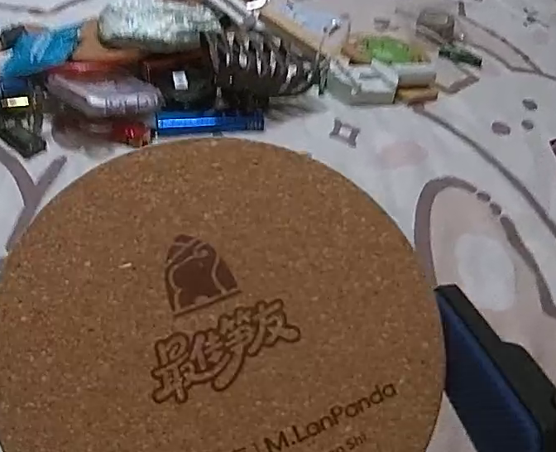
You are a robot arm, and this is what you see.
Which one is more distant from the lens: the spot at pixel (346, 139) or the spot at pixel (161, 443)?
The spot at pixel (346, 139) is further away.

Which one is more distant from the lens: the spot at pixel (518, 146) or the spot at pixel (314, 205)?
The spot at pixel (518, 146) is further away.

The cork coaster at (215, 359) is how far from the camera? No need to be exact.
Maybe 96 millimeters.

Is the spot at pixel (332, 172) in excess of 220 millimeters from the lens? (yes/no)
no

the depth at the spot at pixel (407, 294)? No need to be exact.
Somewhere near 105 millimeters.

